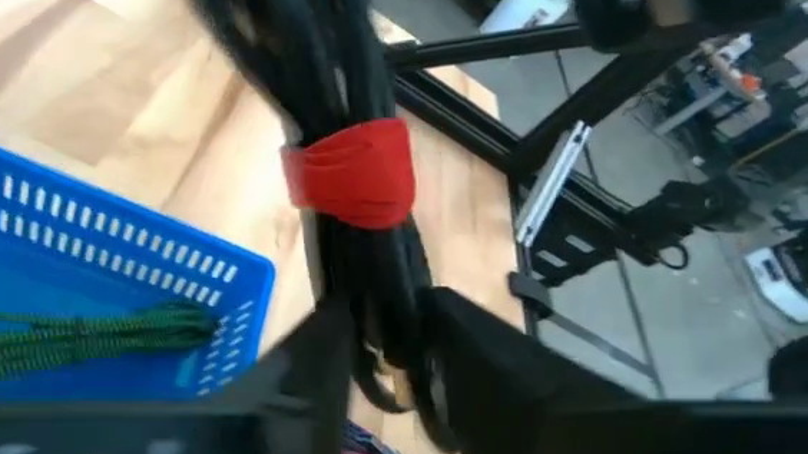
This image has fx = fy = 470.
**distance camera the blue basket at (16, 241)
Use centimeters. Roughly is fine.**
~24cm

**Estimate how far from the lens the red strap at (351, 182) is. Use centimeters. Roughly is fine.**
~9cm

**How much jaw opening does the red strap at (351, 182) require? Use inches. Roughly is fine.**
~1in

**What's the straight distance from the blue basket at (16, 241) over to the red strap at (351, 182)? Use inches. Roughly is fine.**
~9in

